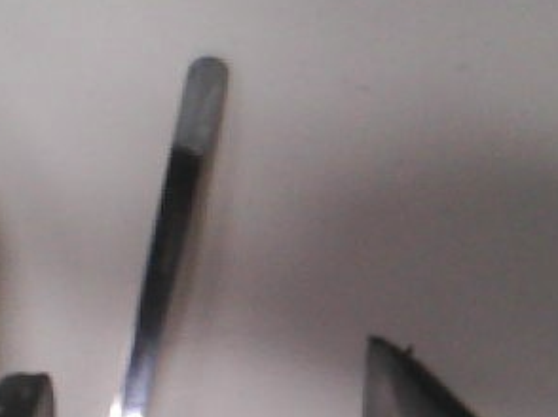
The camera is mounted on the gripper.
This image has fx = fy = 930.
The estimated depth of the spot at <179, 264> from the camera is 8.4 inches.
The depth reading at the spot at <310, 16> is 8.3 inches.
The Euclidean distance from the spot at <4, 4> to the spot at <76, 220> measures 2.0 inches.
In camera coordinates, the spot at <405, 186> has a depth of 8.5 inches.
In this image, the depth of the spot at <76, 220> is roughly 8.3 inches.
